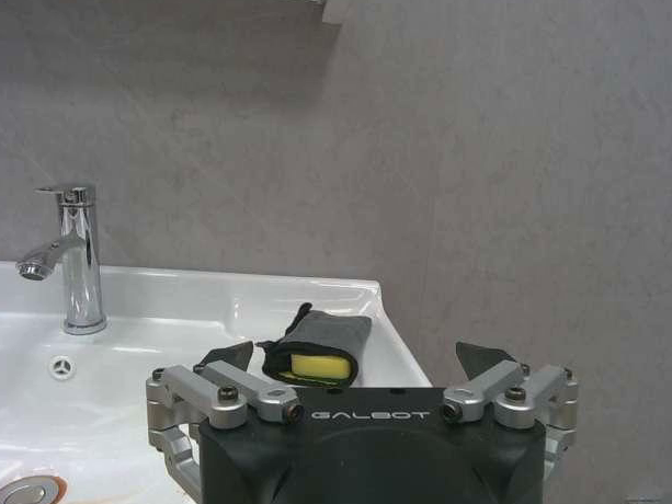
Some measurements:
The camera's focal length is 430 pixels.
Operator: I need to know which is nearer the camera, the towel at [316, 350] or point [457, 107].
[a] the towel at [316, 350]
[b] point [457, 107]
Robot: [a] the towel at [316, 350]
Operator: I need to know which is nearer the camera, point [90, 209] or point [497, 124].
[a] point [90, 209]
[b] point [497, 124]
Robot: [a] point [90, 209]
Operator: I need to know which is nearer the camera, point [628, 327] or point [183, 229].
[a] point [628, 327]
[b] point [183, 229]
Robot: [b] point [183, 229]
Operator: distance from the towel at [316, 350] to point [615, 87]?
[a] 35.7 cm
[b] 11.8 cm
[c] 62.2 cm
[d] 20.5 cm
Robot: [c] 62.2 cm
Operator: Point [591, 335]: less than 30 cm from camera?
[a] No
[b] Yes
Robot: [a] No
